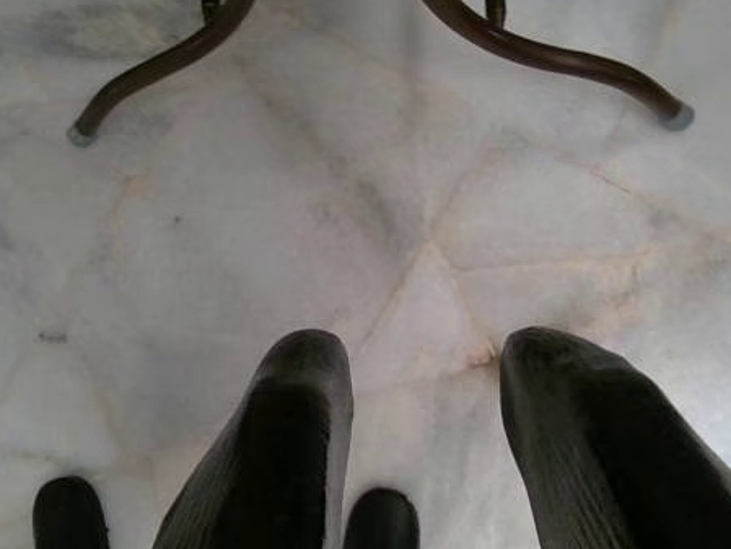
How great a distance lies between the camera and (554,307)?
662 millimetres

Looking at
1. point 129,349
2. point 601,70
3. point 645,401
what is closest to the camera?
point 645,401

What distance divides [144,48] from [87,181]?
17.1cm

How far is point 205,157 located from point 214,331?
7.70 inches

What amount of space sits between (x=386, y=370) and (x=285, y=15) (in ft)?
1.378

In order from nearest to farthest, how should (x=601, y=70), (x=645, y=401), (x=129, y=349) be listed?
(x=645, y=401) < (x=601, y=70) < (x=129, y=349)

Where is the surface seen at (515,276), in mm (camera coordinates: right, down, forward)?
(151, 3, 671)

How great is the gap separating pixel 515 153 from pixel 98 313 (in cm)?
47.5

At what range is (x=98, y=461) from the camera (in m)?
0.658

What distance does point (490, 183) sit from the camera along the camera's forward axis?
69.5 cm

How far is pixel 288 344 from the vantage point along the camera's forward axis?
3.47 inches

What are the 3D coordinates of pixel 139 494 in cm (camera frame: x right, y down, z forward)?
(-22.9, 22.3, 64.7)

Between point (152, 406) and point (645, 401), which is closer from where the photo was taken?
point (645, 401)

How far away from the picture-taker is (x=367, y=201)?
70.1 cm

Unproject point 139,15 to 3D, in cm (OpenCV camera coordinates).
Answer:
(-26.7, -30.5, 78.3)

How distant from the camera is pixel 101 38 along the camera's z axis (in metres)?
0.783

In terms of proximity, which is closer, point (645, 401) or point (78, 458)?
point (645, 401)

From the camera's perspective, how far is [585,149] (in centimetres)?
69.7

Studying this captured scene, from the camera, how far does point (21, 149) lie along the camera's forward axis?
2.481 feet

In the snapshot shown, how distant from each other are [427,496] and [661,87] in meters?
0.451

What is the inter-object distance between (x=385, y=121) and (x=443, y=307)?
0.697ft

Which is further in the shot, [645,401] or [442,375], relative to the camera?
[442,375]

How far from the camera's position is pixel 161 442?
2.159 ft
